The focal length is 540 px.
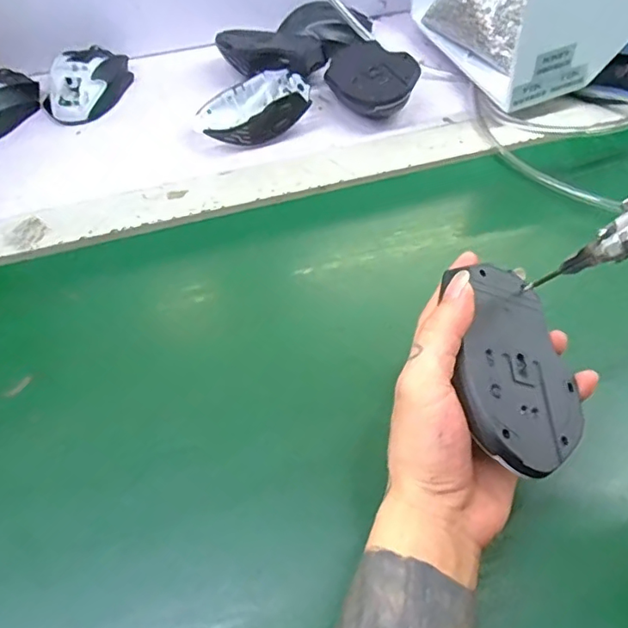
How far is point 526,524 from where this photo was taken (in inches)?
11.88

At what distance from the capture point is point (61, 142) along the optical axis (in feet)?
1.756

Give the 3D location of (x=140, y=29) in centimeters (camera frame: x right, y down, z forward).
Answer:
(-20.4, -33.4, 63.2)

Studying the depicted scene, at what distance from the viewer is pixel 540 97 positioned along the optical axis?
51.6 centimetres

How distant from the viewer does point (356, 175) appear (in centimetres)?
50.0

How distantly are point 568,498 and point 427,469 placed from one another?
0.126 metres

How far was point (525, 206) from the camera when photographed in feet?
1.587

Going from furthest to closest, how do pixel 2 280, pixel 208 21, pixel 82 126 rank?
pixel 208 21, pixel 82 126, pixel 2 280

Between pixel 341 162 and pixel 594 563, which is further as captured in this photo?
pixel 341 162

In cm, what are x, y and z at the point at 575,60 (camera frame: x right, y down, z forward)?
(24.3, -23.6, 50.0)

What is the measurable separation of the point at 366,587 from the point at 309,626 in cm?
7.0

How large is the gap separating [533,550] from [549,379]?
0.096 m

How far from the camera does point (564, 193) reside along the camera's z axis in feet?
1.547

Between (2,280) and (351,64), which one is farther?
(351,64)

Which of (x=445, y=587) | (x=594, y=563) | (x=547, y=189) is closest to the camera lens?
(x=445, y=587)

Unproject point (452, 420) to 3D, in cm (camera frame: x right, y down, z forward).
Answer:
(6.3, 4.8, 24.5)

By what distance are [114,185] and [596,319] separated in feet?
1.369

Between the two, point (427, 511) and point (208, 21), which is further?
point (208, 21)

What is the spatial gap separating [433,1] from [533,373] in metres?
0.508

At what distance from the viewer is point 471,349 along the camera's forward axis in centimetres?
26.2

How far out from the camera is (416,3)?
621 millimetres

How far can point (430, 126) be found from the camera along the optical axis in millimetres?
539

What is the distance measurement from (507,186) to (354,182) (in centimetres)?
14.0
